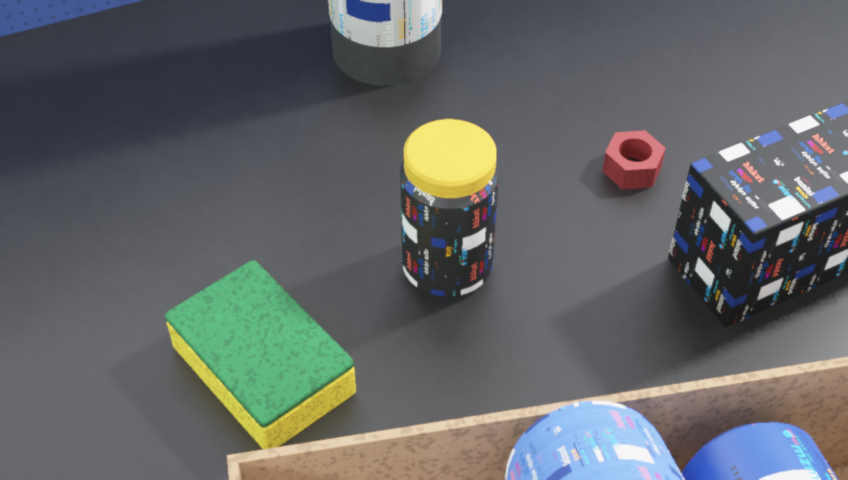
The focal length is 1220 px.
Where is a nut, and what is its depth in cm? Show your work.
Location: (633, 149)
Opposite edges: (608, 147), (658, 172)
Apparent span = sqrt((658 - 608)**2 + (172 - 147)**2) = 56 px
True span ~ 4.1 cm
Depth = focal length * true span / apparent span = 1220 * 4.1 / 56 = 89.3 cm
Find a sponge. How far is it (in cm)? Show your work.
Location: (261, 354)
Opposite edges: (206, 288), (319, 417)
Apparent span = sqrt((319 - 206)**2 + (417 - 288)**2) = 171 px
True span ~ 11.3 cm
Depth = focal length * true span / apparent span = 1220 * 11.3 / 171 = 80.6 cm
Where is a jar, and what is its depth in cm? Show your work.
Location: (448, 207)
Opposite edges: (401, 208), (496, 208)
Apparent span = 496 - 401 = 95 px
True span ~ 6.0 cm
Depth = focal length * true span / apparent span = 1220 * 6.0 / 95 = 77.1 cm
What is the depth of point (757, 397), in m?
0.651
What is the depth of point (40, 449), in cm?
74.7
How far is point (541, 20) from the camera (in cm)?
101.1
